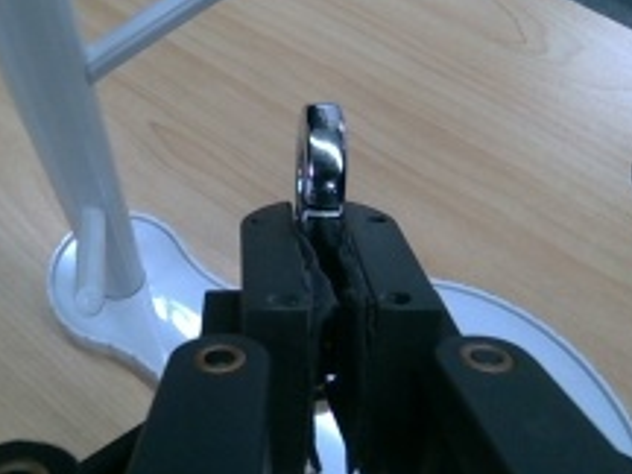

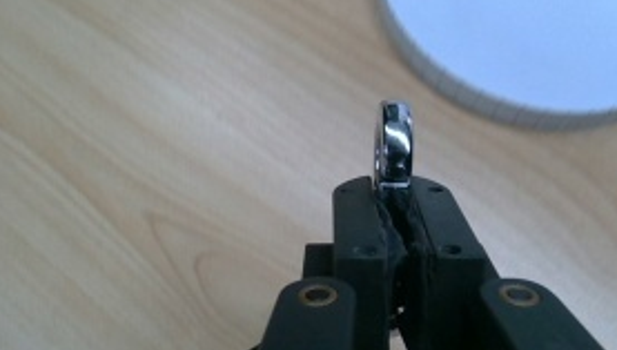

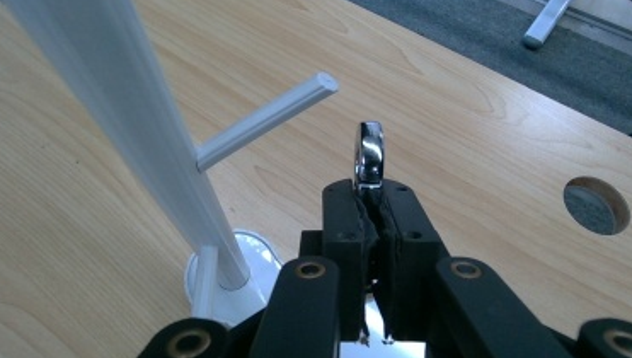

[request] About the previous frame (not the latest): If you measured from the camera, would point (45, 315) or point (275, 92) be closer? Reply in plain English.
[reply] In the comparison between point (45, 315) and point (275, 92), the closer to the camera is point (45, 315).
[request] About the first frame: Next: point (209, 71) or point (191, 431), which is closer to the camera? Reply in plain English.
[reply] Out of point (209, 71) and point (191, 431), closest to the camera is point (191, 431).
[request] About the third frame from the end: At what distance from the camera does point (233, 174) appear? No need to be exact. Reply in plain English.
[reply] The distance between the camera and point (233, 174) comes out to 30 centimeters.
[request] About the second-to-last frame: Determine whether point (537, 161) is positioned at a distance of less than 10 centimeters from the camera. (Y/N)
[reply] N.
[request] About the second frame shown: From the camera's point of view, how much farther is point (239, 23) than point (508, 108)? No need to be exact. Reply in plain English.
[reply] The extra depth of point (239, 23) over point (508, 108) is 4 centimeters.
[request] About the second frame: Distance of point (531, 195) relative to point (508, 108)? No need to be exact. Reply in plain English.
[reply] Point (508, 108) and point (531, 195) are 4 centimeters apart.
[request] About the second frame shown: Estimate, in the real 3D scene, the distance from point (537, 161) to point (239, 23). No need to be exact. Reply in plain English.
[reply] The real-world distance between point (537, 161) and point (239, 23) is approximately 16 centimeters.
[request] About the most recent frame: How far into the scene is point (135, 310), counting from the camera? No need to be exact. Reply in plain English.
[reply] Point (135, 310) lies at roughly 23 centimeters from the camera.
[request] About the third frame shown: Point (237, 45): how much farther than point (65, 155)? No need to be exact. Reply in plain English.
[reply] The camera's distance to point (237, 45) is greater than its distance to point (65, 155) by 6 centimeters.
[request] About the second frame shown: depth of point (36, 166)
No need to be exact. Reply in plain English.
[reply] Seen from the camera, point (36, 166) lies at a depth of 23 centimeters.
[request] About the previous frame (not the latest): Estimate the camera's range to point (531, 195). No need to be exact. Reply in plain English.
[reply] From where the picture was taken, point (531, 195) is about 21 centimeters away.
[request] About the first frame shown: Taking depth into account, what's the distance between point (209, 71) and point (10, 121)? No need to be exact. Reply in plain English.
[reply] The actual distance between point (209, 71) and point (10, 121) is close to 10 centimeters.
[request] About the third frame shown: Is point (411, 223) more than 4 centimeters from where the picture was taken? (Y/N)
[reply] Y.
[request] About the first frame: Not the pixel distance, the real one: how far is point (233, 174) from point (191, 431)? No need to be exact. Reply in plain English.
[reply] distance from point (233, 174) to point (191, 431) is roughly 24 centimeters
